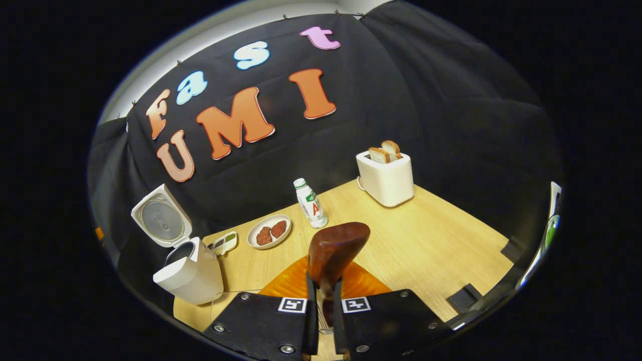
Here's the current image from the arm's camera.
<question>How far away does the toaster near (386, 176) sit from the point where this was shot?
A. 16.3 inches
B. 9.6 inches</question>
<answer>A.</answer>
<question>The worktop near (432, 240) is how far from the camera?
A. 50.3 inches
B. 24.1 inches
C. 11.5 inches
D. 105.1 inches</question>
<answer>C.</answer>
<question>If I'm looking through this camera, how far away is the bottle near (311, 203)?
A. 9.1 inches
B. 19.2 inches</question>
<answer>B.</answer>
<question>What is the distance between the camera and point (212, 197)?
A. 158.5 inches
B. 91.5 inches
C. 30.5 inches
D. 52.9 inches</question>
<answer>C.</answer>
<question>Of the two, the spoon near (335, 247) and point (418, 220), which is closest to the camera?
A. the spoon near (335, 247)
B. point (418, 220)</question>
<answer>A.</answer>
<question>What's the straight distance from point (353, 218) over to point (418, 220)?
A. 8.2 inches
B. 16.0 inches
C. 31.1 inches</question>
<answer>A.</answer>
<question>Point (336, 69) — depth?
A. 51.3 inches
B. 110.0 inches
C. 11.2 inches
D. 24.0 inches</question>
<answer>D.</answer>
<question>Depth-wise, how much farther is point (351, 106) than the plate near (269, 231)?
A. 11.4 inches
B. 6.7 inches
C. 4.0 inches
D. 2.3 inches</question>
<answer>C.</answer>
